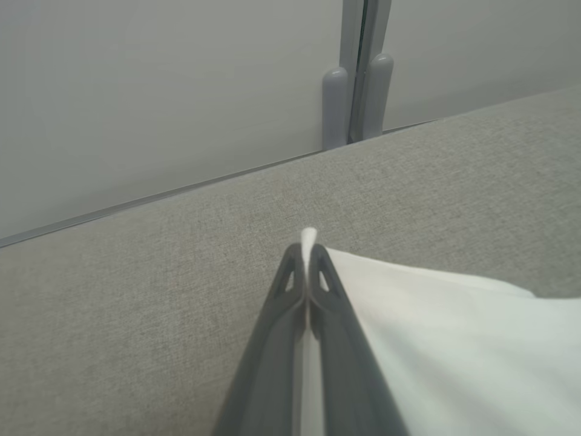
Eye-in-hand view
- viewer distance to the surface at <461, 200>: 15.6 cm
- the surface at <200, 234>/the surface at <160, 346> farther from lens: the surface at <200, 234>
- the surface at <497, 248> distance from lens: 13.7 cm
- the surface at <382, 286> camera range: 13.2 cm
